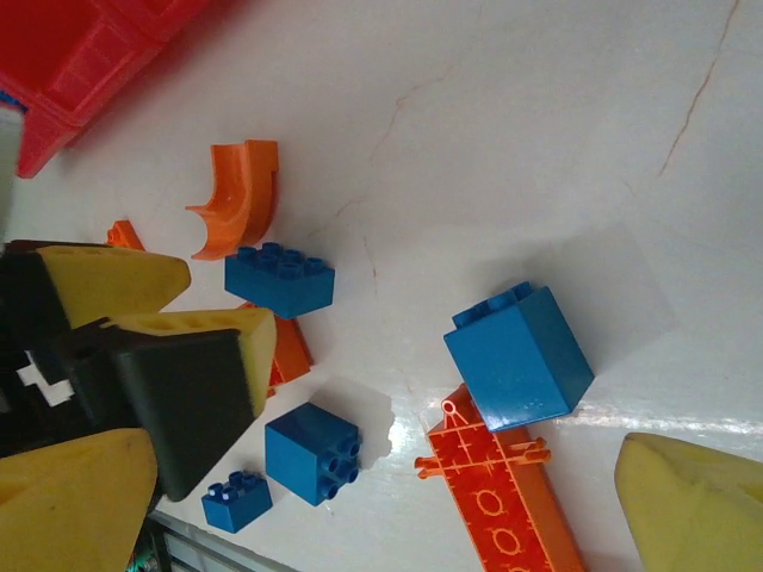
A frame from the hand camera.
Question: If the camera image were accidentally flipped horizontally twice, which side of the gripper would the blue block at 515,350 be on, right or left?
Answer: Right.

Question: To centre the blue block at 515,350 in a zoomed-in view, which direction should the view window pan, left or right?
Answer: Right.

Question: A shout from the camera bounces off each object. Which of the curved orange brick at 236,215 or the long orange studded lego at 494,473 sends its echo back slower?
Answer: The curved orange brick.

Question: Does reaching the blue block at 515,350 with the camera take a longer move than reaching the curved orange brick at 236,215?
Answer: No.

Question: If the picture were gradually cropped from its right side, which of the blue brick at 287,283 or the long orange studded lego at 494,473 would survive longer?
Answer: The blue brick.

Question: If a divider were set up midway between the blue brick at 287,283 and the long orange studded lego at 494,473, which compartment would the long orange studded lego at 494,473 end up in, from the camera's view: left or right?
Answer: Right.

